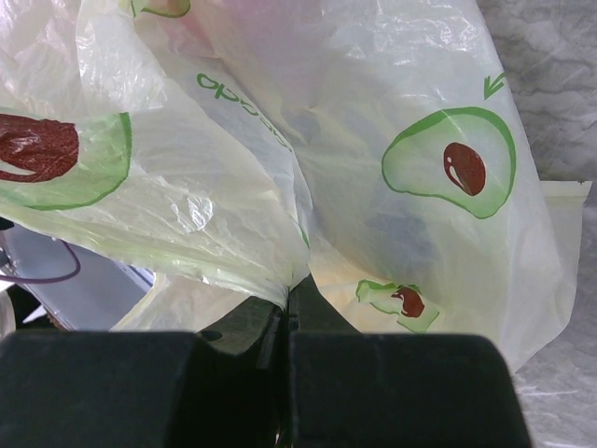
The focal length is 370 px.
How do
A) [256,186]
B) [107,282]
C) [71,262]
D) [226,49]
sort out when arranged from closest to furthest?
[256,186] → [226,49] → [107,282] → [71,262]

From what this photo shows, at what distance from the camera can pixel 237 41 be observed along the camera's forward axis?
226mm

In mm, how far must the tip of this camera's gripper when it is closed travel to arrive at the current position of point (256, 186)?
37

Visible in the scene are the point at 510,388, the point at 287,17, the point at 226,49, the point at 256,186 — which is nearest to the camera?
the point at 510,388

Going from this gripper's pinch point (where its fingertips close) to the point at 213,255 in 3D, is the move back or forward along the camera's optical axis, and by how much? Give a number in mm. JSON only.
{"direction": "back", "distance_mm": 20}

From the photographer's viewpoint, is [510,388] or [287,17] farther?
[287,17]

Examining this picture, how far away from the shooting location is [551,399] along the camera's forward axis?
0.765 ft

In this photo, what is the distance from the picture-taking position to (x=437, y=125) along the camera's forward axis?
187mm

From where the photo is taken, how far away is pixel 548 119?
0.564ft

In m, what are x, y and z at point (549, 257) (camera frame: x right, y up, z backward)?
(0.112, -0.016, -0.167)

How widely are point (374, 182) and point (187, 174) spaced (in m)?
0.118

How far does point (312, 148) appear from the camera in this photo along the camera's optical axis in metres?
0.230

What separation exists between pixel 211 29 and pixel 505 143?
0.585ft

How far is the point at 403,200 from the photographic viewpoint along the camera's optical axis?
21.3cm

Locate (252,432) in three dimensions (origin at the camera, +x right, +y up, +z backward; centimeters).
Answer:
(-0.9, -3.7, -6.5)

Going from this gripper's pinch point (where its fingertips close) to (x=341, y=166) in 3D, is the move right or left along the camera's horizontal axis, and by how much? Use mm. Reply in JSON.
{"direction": "right", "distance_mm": 28}

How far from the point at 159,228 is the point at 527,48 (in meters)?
0.177

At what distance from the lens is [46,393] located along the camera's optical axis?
1.21 inches

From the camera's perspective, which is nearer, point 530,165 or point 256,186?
point 256,186

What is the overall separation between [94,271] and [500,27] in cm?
65.3

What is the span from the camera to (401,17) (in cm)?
18.1

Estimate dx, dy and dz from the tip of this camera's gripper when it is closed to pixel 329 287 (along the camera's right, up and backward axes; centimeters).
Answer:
(2.0, -2.2, -8.0)

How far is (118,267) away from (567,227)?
0.552m

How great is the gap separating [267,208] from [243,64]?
5.43 inches

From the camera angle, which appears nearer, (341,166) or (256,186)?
(256,186)

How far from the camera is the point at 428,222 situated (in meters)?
0.208

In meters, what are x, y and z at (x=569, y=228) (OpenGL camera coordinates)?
(0.133, -0.003, -0.183)
